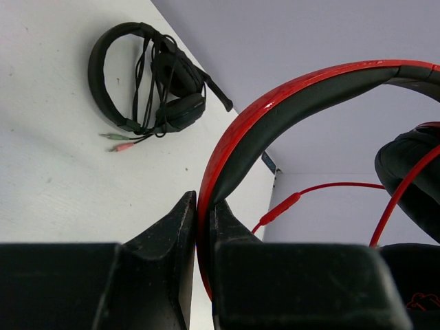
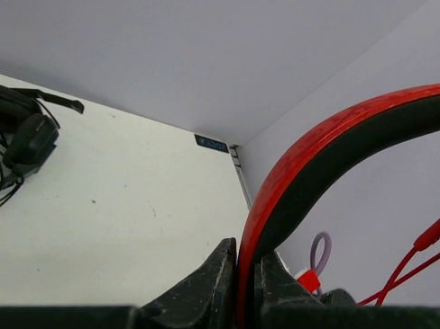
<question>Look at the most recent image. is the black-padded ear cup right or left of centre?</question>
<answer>left</answer>
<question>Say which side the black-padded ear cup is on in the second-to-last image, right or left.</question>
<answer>right</answer>
